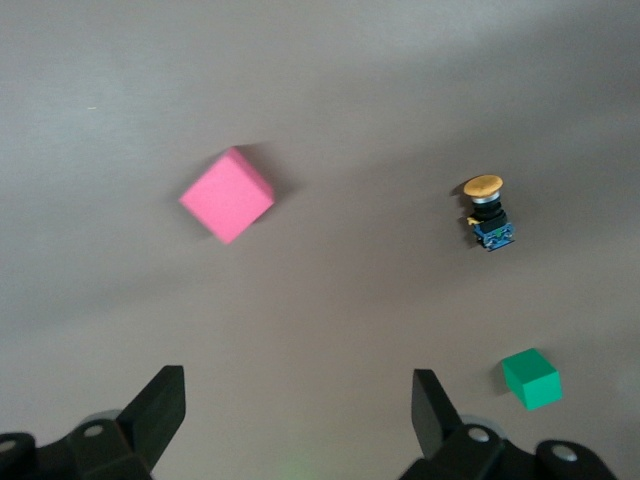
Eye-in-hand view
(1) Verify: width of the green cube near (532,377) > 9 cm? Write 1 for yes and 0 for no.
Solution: 0
